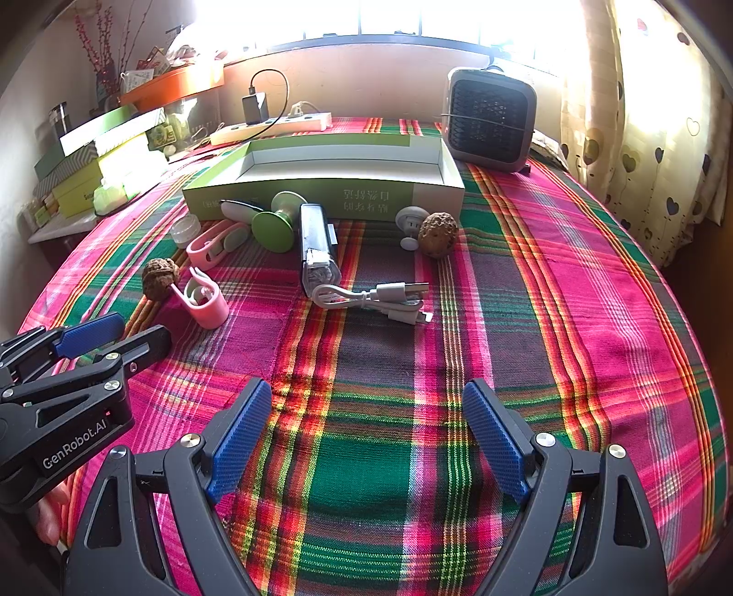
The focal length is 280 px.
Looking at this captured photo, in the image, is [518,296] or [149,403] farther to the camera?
[518,296]

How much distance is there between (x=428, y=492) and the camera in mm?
90

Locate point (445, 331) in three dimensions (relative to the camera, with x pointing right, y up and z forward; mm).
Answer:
(43, -12, 143)

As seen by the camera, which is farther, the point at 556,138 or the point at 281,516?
the point at 556,138

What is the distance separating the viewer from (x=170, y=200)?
0.922 ft

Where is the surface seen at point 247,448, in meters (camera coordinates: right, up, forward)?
(-0.041, -0.049, 0.083)

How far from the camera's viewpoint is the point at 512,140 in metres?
0.261

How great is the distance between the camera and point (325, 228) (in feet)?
0.543

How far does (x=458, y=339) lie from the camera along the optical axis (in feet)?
0.456

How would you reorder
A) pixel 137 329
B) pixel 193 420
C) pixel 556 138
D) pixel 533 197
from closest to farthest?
pixel 193 420
pixel 137 329
pixel 533 197
pixel 556 138

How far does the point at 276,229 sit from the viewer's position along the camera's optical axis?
179 millimetres

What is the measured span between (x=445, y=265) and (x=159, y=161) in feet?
1.655

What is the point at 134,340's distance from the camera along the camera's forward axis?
10.8cm

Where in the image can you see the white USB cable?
[376, 300]

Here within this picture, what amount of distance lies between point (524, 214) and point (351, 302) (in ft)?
0.658

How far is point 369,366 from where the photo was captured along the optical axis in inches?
5.14

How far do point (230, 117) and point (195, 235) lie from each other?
2.096ft

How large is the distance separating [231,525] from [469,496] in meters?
0.095

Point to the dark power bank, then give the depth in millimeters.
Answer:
(317,245), 150 millimeters
